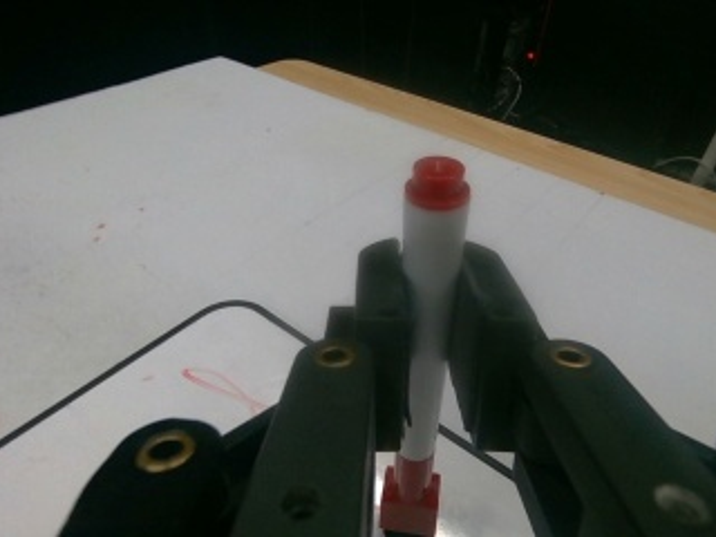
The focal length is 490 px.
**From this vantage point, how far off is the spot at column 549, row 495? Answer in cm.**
6.6

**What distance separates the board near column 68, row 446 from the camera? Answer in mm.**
170

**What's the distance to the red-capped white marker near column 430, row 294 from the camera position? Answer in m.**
0.089

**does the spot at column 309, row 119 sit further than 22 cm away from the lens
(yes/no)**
yes

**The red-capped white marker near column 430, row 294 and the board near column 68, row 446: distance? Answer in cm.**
14.9

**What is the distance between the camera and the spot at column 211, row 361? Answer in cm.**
19.9

